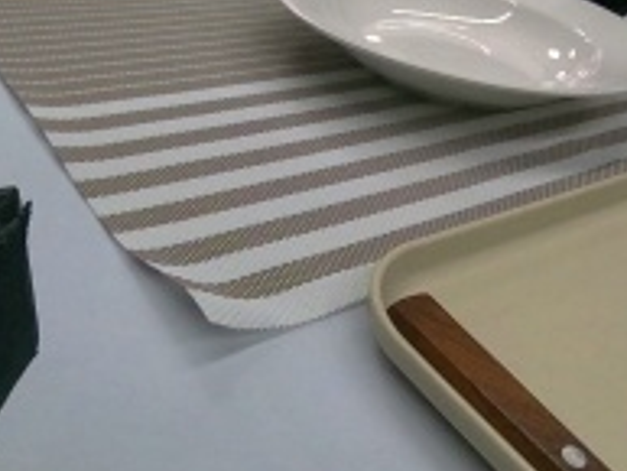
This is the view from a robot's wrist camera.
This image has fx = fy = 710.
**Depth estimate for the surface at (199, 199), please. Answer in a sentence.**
It's 25.1 cm away.

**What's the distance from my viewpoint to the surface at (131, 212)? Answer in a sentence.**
That's 23.8 cm.

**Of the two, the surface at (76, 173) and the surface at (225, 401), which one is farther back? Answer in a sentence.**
The surface at (76, 173) is further away.

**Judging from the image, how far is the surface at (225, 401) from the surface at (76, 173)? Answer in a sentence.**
I get 11.4 cm.

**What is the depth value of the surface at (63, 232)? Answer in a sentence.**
The surface at (63, 232) sits about 22.4 cm away.

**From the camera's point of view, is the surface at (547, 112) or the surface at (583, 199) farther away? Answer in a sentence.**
The farther one is the surface at (547, 112).

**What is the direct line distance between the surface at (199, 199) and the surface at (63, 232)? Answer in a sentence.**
That's roughly 4.9 cm.

